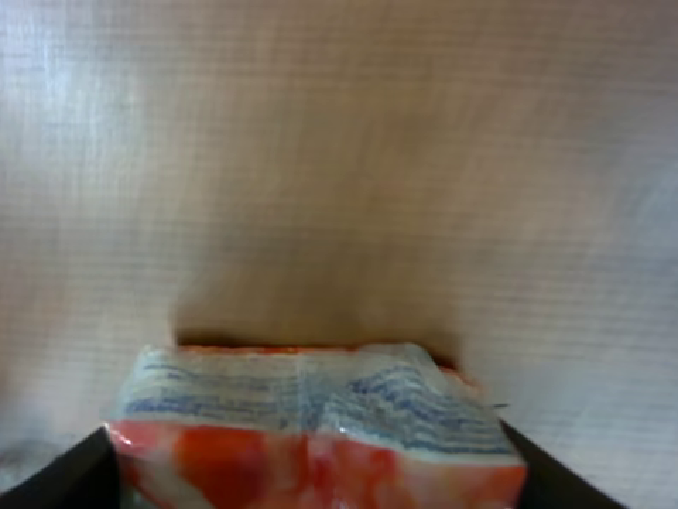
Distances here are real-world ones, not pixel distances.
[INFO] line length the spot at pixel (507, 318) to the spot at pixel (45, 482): 8.3 centimetres.
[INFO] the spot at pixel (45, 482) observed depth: 5.8 centimetres.
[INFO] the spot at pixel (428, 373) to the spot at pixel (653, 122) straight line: 6.0 centimetres.
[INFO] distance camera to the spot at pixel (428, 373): 9.0 centimetres.
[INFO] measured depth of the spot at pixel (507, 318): 9.4 centimetres.
